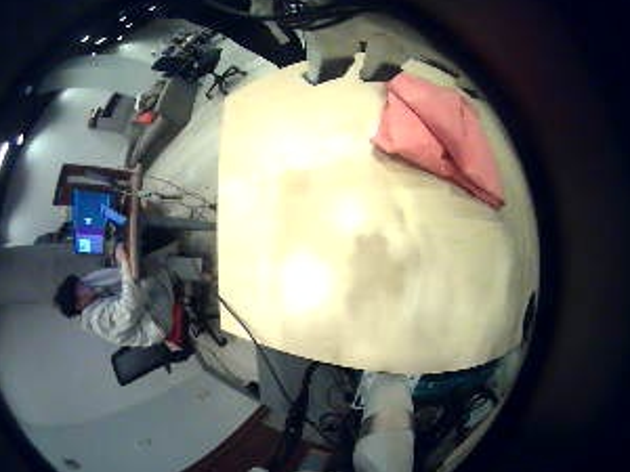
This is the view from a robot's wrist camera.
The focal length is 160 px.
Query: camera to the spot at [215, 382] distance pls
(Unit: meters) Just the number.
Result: 0.992
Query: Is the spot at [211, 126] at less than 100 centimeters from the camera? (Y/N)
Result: N.
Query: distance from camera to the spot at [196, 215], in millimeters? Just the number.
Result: 1400
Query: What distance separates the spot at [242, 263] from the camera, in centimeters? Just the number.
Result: 32.5
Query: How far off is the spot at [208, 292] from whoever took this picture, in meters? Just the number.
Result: 1.224
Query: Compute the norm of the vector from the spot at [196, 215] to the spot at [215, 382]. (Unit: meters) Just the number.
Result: 1.970
